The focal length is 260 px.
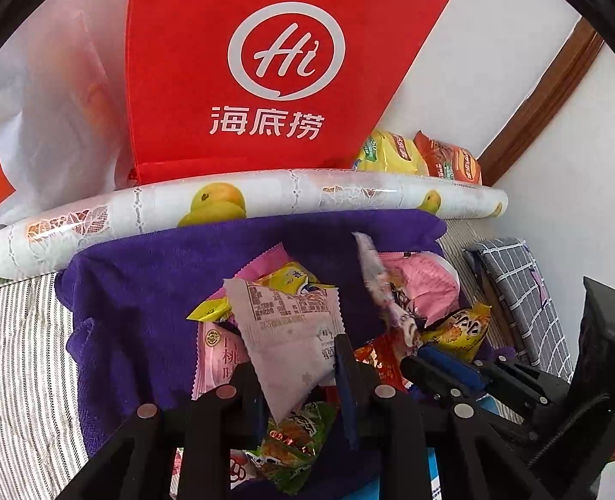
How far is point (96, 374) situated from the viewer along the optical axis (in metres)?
0.10

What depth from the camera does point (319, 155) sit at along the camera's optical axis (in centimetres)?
24.8

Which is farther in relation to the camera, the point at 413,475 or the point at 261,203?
the point at 261,203

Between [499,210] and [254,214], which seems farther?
[499,210]

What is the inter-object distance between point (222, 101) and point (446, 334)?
258mm

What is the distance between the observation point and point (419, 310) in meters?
0.20

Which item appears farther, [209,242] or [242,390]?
[209,242]

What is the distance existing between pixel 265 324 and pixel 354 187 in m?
0.18

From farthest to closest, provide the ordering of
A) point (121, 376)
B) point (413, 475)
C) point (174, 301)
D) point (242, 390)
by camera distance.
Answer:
1. point (174, 301)
2. point (121, 376)
3. point (242, 390)
4. point (413, 475)

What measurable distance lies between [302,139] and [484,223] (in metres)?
0.43

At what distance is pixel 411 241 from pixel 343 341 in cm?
19.4

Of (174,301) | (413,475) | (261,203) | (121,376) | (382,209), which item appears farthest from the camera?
(382,209)

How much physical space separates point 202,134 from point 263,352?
0.591ft

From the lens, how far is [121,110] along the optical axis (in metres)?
0.17

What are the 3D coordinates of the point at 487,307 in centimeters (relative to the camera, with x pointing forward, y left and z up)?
(18.5, -15.5, -4.5)

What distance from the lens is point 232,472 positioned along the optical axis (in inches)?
4.14

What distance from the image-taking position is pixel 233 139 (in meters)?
0.20

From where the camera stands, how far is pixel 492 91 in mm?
348

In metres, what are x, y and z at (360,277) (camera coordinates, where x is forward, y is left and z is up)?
(0.239, -0.049, -0.025)

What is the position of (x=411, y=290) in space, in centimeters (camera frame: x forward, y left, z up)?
(21.7, -9.1, -3.5)

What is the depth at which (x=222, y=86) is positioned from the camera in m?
0.16

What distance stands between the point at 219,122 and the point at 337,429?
24.8cm

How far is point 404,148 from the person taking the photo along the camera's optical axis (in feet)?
1.15
